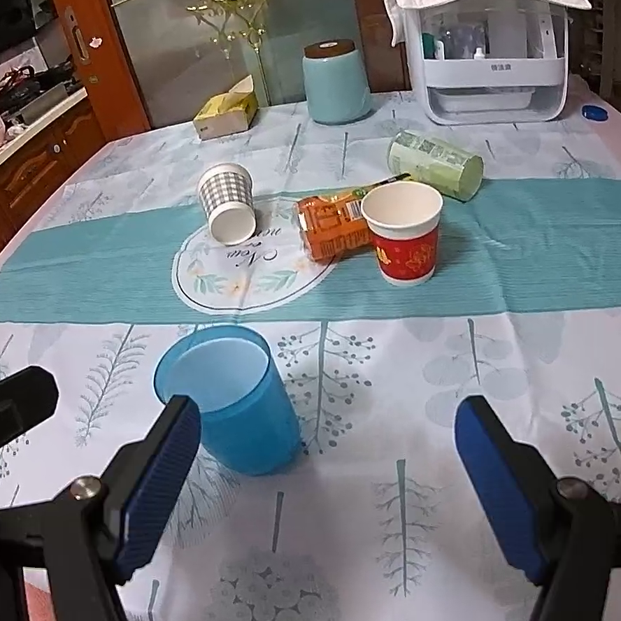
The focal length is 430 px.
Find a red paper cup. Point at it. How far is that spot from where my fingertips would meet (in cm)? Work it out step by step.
Where the fingertips would meet: pixel (330, 405), depth ≈ 12.9 cm
Red paper cup: pixel (401, 214), depth ≈ 36.1 cm
Ahead = object depth - fingertip depth = 36.1 - 12.9 = 23.2 cm
Right of the fingertips ≈ 6.3 cm
Down from the fingertips ≈ -10.0 cm
Distance = √(ahead² + right² + down²) = √(23.2² + 6.3² + (-10.0)²) = 26.0 cm
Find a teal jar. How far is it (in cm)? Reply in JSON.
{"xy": [335, 78], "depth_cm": 63.5}
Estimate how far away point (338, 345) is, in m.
0.355
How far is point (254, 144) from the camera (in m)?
0.689
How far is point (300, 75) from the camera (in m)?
0.826
